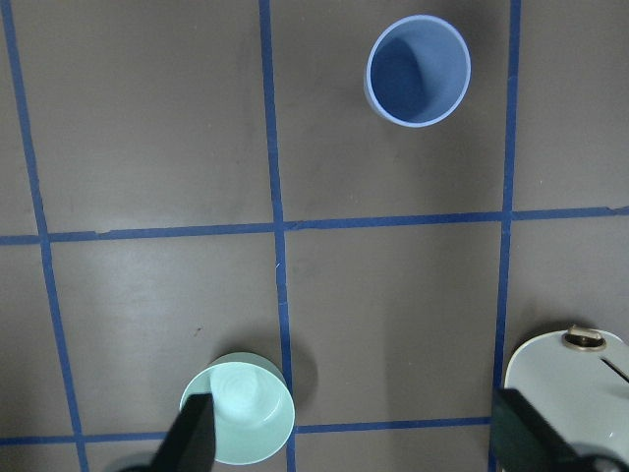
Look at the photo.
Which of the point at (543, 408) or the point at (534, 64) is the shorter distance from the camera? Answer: The point at (534, 64).
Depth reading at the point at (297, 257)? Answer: 480 mm.
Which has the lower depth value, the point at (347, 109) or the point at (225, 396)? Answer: The point at (347, 109).
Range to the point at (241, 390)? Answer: 512 mm.
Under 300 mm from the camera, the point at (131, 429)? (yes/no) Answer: No.
